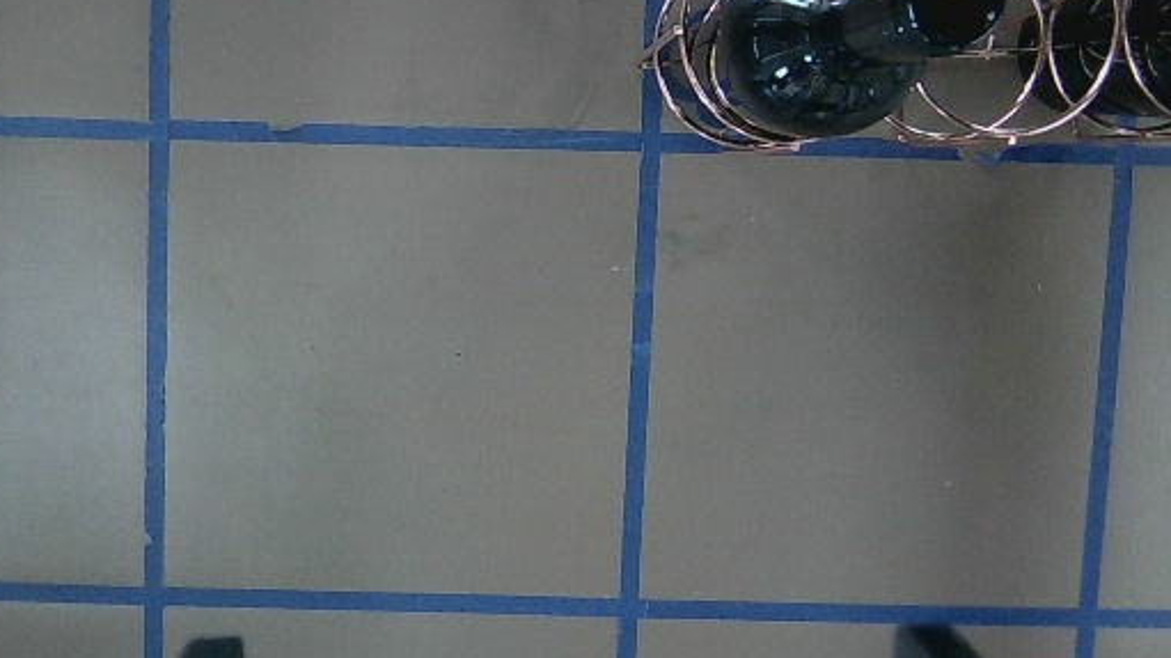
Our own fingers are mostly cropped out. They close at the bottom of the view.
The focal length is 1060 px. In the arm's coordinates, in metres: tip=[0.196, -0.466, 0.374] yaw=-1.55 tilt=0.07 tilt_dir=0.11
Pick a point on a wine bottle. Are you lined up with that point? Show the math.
Wine bottle: at (828, 30)
Where the gripper would land: (515, 356)
Gap right in the picture ≈ 0.098 m
Gap up in the picture ≈ 0.126 m
Picture right, in the arm's axes = (cos(yaw), sin(yaw)) = (cos(-1.55), sin(-1.55)) = (0.021, -1.000)
Picture up, in the arm's axes = (-sin(yaw), cos(yaw)) = (1.000, 0.021)
Move = gap right * picture right + gap up * picture up = 0.098 * (0.021, -1.000) + 0.126 * (1.000, 0.021) = (0.128, -0.095) m
New position = tip + move = (0.196, -0.466) + (0.128, -0.095) = (0.324, -0.561) m
Length of the move = sqrt(0.128^2 + (-0.095)^2) = 0.159 m
Lined up (within 0.02 m)? 0.159 >= 0.02, so no
